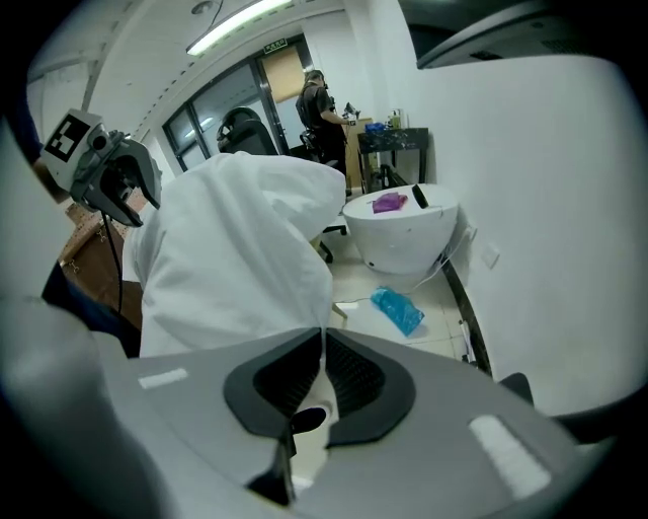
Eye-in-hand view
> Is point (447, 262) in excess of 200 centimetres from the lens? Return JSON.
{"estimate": false}
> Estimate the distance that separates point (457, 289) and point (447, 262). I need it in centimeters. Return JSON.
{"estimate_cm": 19.3}
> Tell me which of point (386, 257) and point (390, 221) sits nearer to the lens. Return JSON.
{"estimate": "point (390, 221)"}
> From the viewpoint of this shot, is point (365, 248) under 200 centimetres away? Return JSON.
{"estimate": true}
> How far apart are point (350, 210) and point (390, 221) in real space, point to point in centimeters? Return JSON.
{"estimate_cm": 26.7}
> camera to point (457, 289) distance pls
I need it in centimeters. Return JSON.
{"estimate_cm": 73.4}
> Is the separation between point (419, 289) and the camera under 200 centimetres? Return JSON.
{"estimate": true}
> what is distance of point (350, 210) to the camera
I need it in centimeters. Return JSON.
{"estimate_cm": 89.7}
